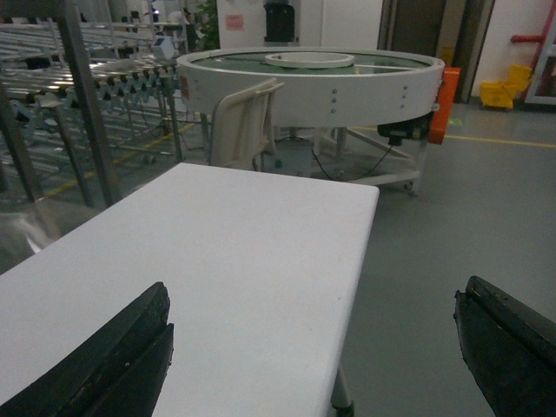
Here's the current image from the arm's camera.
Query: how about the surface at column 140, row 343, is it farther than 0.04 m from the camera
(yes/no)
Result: Yes.
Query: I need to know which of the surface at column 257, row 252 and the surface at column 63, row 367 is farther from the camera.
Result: The surface at column 257, row 252.
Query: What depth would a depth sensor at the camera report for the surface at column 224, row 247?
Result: 0.569 m.
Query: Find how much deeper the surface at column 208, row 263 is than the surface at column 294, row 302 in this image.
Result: 0.074 m.
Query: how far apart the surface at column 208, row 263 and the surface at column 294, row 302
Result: 0.153 m.
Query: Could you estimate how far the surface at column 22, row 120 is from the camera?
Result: 1.482 m.
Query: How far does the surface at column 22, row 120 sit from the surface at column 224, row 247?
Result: 1.436 m.
